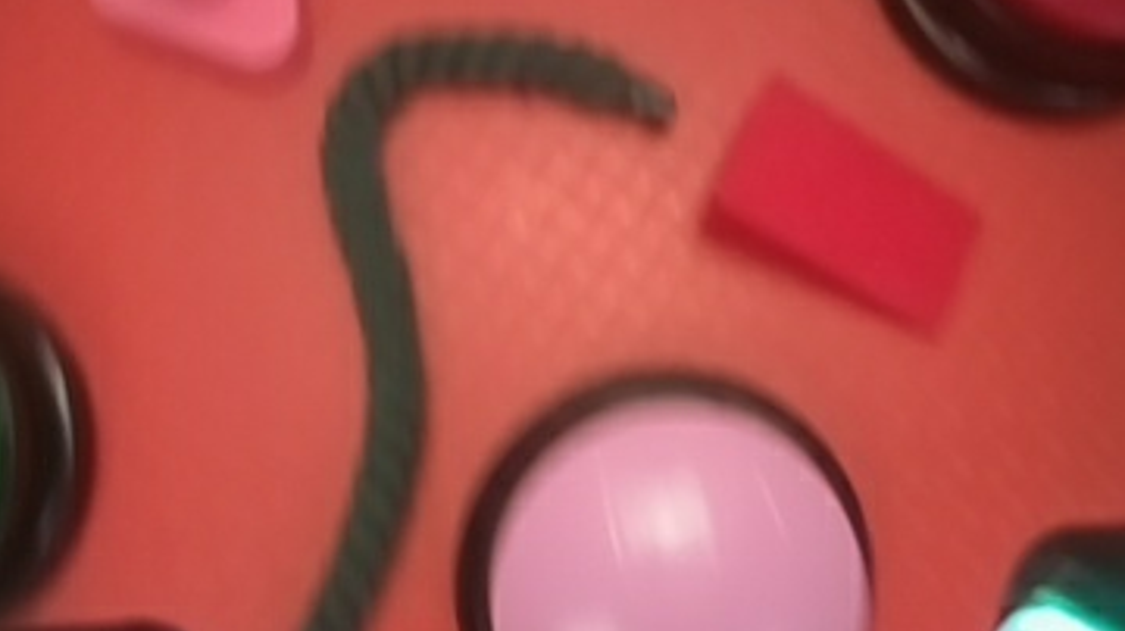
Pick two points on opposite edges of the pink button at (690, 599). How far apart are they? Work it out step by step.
Physical span: about 7.1 cm
Edge pixels: (489, 599), (867, 599)
Span in pixels = 867 - 489 = 378 px
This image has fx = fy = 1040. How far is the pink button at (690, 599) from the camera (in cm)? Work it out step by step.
Depth = focal length * physical span / span in pixels = 1040 * 7.1 / 378 = 19.5 cm
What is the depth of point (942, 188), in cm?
22.8
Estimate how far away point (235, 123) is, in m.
0.229
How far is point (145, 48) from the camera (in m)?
0.230
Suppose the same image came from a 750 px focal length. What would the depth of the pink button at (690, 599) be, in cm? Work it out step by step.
Depth = focal length * physical span / span in pixels = 750 * 7.1 / 378 = 14.1 cm
